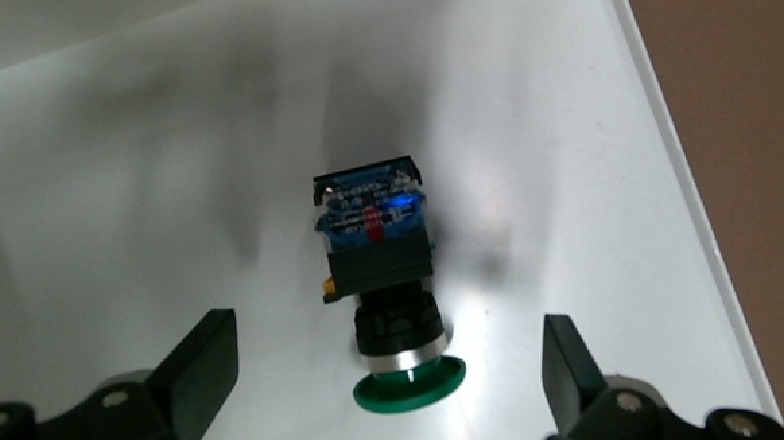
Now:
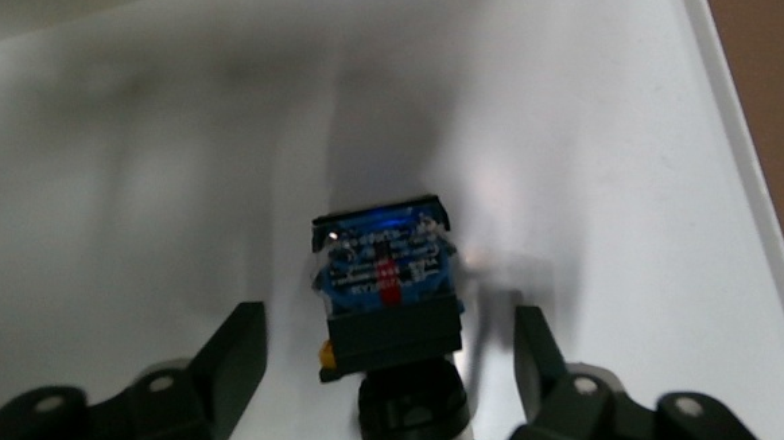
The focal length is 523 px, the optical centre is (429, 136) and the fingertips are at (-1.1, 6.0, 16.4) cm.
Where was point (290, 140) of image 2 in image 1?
[291, 120]
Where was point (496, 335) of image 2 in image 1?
[466, 272]
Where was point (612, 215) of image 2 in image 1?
[557, 172]
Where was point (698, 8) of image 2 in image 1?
[620, 2]
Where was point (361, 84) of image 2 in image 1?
[348, 72]
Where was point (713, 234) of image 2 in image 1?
[641, 184]
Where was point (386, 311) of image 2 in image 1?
[372, 246]
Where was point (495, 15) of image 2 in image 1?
[455, 12]
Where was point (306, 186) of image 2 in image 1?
[306, 157]
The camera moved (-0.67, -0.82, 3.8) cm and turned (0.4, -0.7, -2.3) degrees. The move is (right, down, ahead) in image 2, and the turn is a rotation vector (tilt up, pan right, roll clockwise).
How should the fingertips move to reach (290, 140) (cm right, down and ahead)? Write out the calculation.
In image 1: (291, 120)
Lens distortion: small
Without the rotation = (291, 120) rotated by (-0.4, 0.7, 2.3) degrees = (299, 118)
Shift in y = 118 - 140 = -22 px
Pixels from centre = 118 - 136 = -18 px
Depth = (focal length * move down - pixels from centre * move ahead) / shift = (523 * (-0.82) - (-18) * 3.8) / (-22) = (-428.86 - (-68.4)) / (-22) = -360.46 / (-22) = 16.4 cm
Right of the camera = (x - centre x) * depth / focal length = (290 - 429) * 16.4 / 523 = -4.4 cm
Down from the camera = (y - centre y) * depth / focal length = (140 - 136) * 16.4 / 523 = 0.1 cm
From the fingertips = (right, down, depth) - fingertips = (-4.4, 0.1, 16.4) - (-1.1, 6.0, 16.4) = (-3.3, -5.9, 0.0) cm
Between the fingers? no
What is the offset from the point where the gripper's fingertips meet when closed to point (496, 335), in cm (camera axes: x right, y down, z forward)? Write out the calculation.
In image 1: (466, 272)
Lens distortion: small
Without the rotation = (466, 272) rotated by (-0.4, 0.7, 2.3) degrees = (467, 278)
Shift in y = 278 - 335 = -57 px
Pixels from centre = 278 - 136 = 142 px
Depth = (focal length * move down - pixels from centre * move ahead) / shift = (523 * (-0.82) - 142 * 3.8) / (-57) = (-428.86 - 539.6) / (-57) = -968.46 / (-57) = 17.0 cm
Right of the camera = (x - centre x) * depth / focal length = (496 - 429) * 17.0 / 523 = 2.2 cm
Down from the camera = (y - centre y) * depth / focal length = (335 - 136) * 17.0 / 523 = 6.5 cm
From the fingertips = (right, down, depth) - fingertips = (2.2, 6.5, 17.0) - (-1.1, 6.0, 16.4) = (3.3, 0.5, 0.6) cm
Between the fingers? maybe
